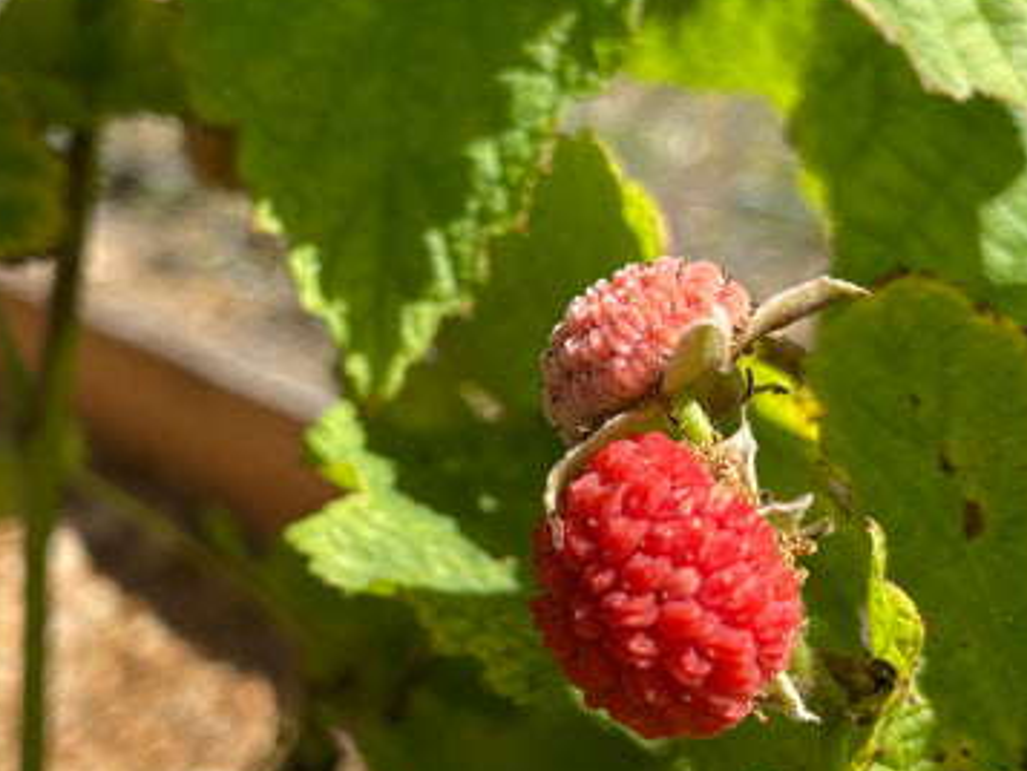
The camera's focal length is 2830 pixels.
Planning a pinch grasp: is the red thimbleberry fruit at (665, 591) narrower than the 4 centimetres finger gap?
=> yes
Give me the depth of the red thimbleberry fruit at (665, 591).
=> The depth is 16.8 centimetres.
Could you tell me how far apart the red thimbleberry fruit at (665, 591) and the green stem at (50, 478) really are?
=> Straight line: 11.3 centimetres.
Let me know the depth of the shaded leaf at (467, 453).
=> It's 23.6 centimetres away.
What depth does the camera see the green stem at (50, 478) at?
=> The camera is 26.8 centimetres from the green stem at (50, 478).
